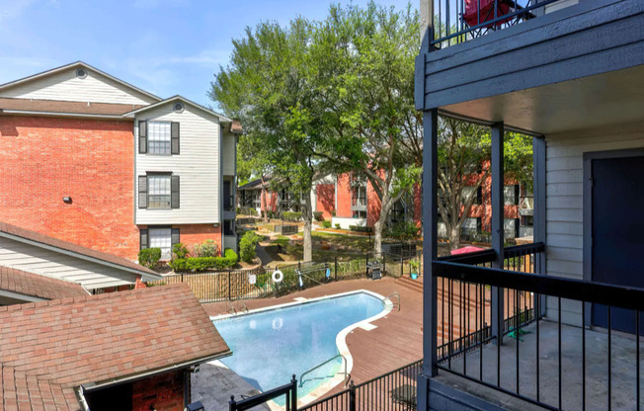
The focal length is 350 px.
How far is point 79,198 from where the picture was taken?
1811 centimetres

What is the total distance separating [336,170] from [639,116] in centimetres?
2058

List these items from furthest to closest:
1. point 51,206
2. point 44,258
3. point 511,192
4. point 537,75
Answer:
1. point 511,192
2. point 51,206
3. point 44,258
4. point 537,75

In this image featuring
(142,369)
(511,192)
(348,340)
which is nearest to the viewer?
(142,369)

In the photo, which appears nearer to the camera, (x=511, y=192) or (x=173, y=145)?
(x=173, y=145)

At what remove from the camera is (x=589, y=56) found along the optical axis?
106 inches

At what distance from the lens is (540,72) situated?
294 cm

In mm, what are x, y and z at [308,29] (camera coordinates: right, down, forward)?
(-824, -10898, 21922)

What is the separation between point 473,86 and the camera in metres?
3.37

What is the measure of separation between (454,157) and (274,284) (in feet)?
47.8

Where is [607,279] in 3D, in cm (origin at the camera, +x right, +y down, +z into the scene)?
(389, 100, 483)

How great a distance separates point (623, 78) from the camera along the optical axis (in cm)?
277

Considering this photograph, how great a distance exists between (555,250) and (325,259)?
18242 millimetres

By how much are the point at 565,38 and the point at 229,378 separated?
982 centimetres

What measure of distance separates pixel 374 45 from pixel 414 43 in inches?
79.5

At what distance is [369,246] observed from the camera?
28688 mm

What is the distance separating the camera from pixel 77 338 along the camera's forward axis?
5.83 m

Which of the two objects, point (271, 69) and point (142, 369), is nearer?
point (142, 369)

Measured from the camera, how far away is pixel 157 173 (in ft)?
61.4

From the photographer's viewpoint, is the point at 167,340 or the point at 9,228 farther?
the point at 9,228

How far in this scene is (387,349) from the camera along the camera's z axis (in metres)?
10.5

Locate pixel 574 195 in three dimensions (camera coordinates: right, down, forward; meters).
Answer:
(3.75, -0.15, 5.27)

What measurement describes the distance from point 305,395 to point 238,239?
1611 cm
